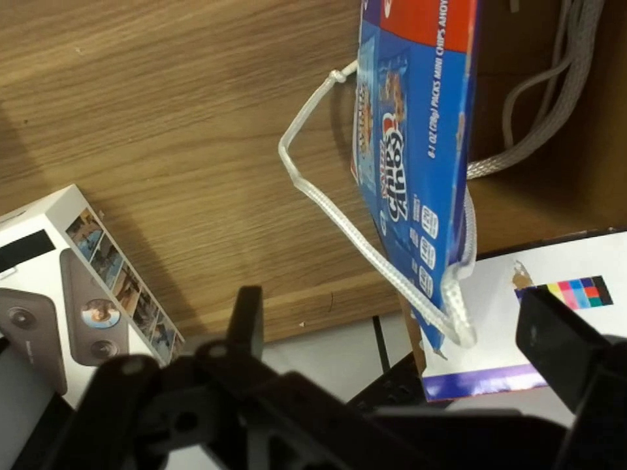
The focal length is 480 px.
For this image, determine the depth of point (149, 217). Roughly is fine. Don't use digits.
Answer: forty-three centimetres
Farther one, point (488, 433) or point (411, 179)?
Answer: point (411, 179)
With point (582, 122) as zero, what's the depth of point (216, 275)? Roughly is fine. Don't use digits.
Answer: ten centimetres
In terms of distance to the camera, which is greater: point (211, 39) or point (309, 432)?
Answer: point (211, 39)
